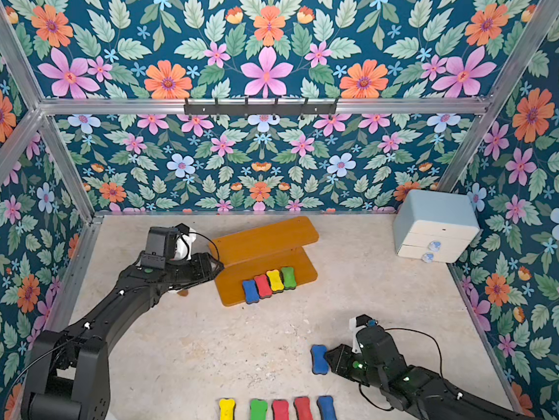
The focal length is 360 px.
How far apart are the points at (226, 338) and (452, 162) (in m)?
0.862
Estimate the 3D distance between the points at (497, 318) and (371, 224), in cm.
44.6
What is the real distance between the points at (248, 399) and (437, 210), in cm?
74.0
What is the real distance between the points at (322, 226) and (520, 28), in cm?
68.2
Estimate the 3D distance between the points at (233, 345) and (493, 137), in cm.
89.4
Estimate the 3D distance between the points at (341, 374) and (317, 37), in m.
0.767
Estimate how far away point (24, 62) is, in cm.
87.3
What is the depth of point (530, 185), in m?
0.848
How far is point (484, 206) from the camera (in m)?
1.011
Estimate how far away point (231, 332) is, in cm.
95.9
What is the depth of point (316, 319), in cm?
97.9
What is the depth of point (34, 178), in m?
0.977
